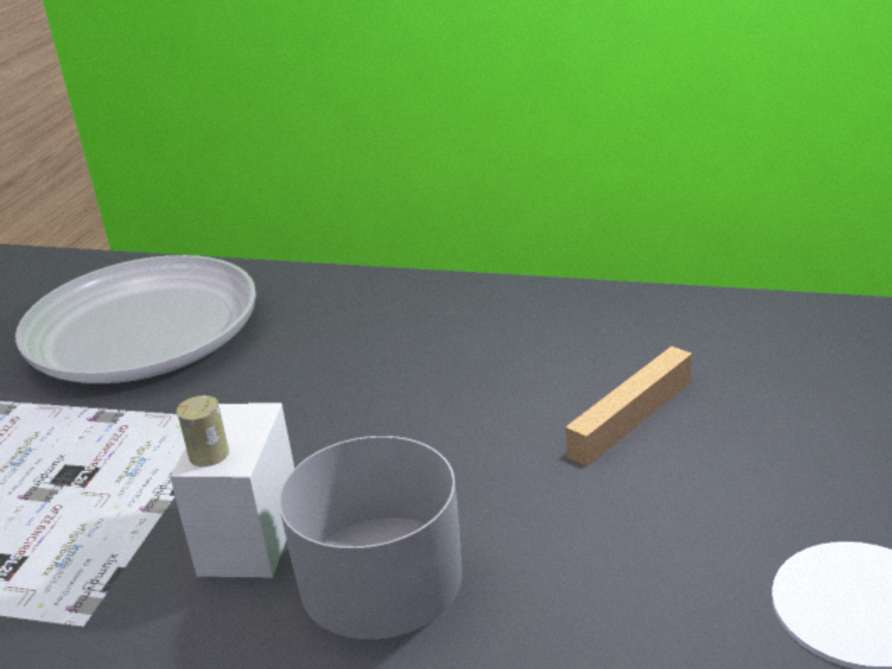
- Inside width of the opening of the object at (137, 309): 0.189 metres
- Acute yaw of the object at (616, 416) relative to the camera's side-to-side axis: 47°
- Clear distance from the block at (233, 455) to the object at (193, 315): 0.156 metres
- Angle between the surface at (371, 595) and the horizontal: 89°
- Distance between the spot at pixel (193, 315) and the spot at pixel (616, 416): 0.397 metres
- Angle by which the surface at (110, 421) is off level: 0°
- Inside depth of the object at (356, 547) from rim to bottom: 0.061 metres
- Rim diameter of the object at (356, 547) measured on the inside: 0.097 metres
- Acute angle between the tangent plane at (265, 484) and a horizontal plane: 90°
